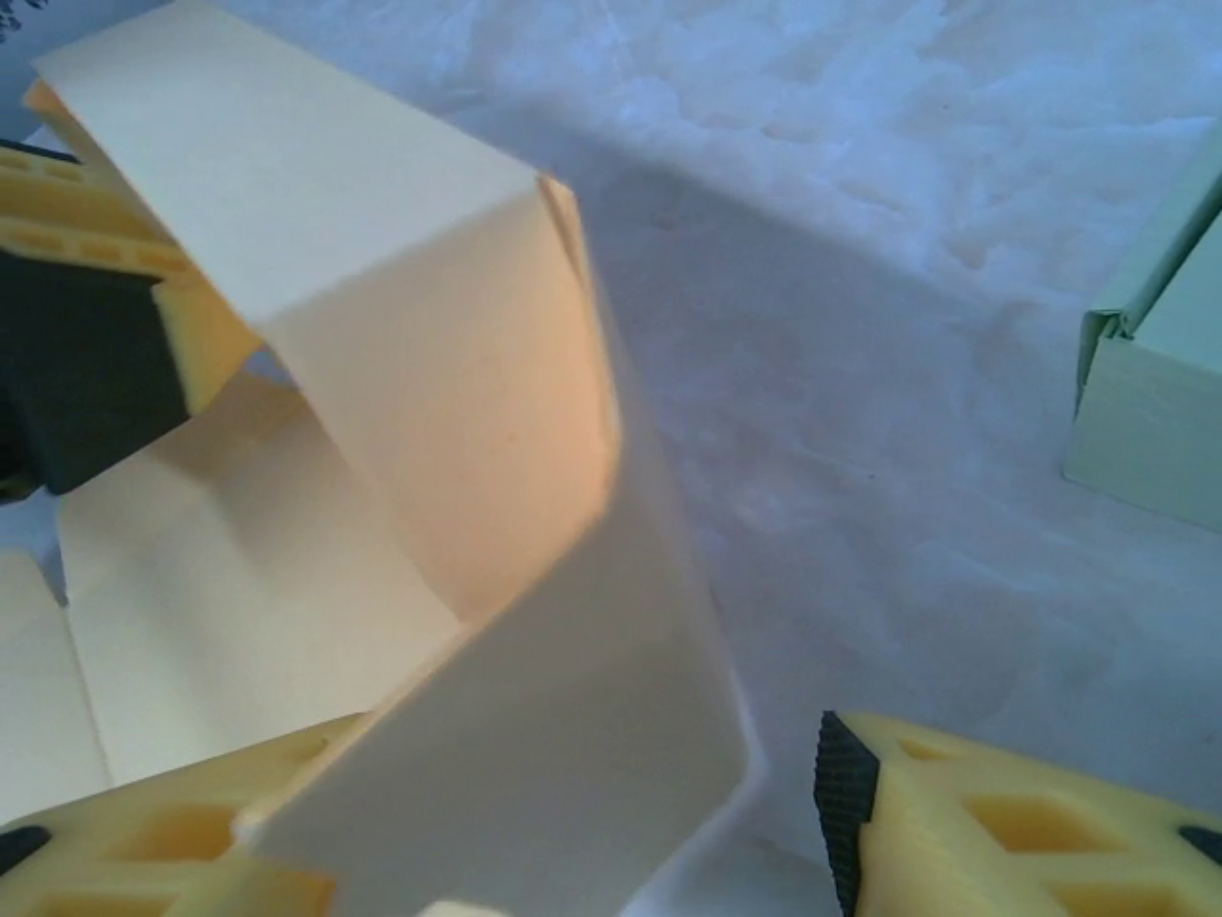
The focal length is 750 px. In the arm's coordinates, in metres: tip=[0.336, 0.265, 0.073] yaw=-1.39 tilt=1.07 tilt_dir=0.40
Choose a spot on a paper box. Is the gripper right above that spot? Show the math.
Paper box: pixel (1148, 428)
Going straight down, the gripper lands at: (733, 818)
Gap right in the image: about 0.083 m
Gap up in the image: about 0.053 m
Image right, in the arm's axes = (cos(yaw), sin(yaw)) = (cos(-1.39), sin(-1.39)) = (0.180, -0.984)
Image up, in the arm's axes = (-sin(yaw), cos(yaw)) = (0.984, 0.180)
Move = gap right * image right + gap up * image up = 0.083 * (0.180, -0.984) + 0.053 * (0.984, 0.180) = (0.067, -0.072) m
New position = tip + move = (0.336, 0.265) + (0.067, -0.072) = (0.403, 0.193) m
Length of the move = sqrt(0.067^2 + (-0.072)^2) = 0.098 m
Lined up (within 0.02 m)? 0.098 >= 0.02, so no
